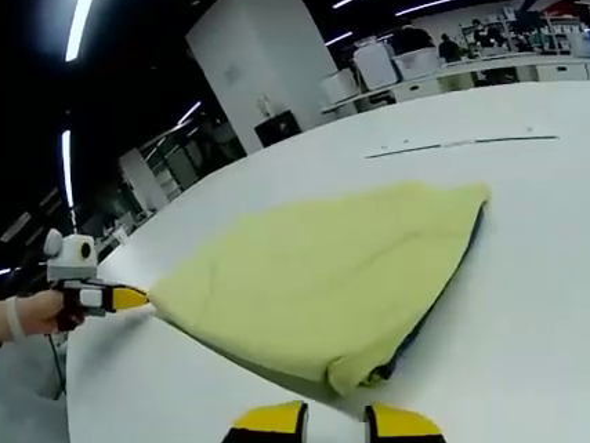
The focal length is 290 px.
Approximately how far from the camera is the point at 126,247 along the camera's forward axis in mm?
1106

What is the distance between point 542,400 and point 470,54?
5637 mm

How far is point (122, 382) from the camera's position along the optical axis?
0.219 meters

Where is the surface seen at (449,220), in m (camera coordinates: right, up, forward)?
(0.107, 0.004, 0.183)

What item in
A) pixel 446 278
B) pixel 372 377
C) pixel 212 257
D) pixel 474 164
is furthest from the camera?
pixel 212 257

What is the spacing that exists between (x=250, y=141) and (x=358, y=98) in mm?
1358

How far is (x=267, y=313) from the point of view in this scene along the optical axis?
0.655 ft

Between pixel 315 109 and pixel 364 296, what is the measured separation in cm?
293.3

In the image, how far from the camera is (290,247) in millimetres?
277

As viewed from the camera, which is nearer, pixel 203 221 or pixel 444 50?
pixel 203 221

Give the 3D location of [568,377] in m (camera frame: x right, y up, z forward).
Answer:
(0.108, -0.058, 0.064)

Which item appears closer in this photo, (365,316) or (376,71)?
(365,316)

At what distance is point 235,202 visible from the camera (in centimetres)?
62.9

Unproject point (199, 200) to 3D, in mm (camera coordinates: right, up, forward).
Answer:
(-331, 79, 978)

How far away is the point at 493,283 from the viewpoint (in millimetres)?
130

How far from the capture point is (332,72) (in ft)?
9.967

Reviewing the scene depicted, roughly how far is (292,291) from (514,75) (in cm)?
494.8

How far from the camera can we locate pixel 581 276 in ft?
0.316

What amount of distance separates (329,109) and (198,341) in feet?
8.718

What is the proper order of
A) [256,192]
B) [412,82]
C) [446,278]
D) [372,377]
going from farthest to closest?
[412,82] > [256,192] > [446,278] > [372,377]

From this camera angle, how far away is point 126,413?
0.573 feet

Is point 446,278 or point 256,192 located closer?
point 446,278

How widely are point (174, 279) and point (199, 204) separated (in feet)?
1.852
